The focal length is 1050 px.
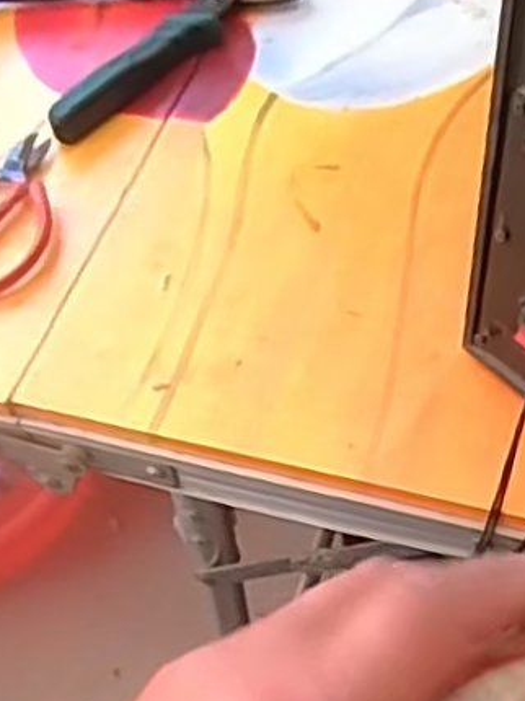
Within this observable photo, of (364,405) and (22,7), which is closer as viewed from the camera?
(364,405)

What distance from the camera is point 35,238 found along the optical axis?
0.499 metres

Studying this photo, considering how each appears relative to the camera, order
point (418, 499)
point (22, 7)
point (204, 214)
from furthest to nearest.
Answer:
point (22, 7) > point (204, 214) > point (418, 499)

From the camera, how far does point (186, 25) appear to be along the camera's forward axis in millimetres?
564

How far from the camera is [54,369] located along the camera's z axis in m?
0.453

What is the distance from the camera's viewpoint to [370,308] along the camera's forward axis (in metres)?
0.458

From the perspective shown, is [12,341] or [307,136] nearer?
[12,341]

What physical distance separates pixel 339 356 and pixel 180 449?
0.254 feet

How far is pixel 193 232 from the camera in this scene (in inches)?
19.50

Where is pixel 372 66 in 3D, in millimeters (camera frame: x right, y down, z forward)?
(57, -144, 556)

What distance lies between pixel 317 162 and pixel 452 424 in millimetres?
163

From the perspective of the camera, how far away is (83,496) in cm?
101.7

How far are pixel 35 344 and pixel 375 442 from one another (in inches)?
6.06

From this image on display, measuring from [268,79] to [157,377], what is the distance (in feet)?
0.636

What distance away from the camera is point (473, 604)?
0.203m

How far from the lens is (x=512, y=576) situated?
211 millimetres

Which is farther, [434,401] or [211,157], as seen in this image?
[211,157]

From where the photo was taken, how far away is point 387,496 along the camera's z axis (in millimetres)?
410

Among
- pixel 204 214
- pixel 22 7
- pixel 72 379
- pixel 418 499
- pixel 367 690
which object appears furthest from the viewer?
pixel 22 7

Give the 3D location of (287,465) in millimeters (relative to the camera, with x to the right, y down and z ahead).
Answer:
(10, 46, 423)

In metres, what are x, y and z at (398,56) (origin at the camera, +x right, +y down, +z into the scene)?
(0.071, -0.150, 0.557)

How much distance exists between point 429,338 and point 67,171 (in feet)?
0.654

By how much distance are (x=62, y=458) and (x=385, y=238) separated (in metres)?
0.173
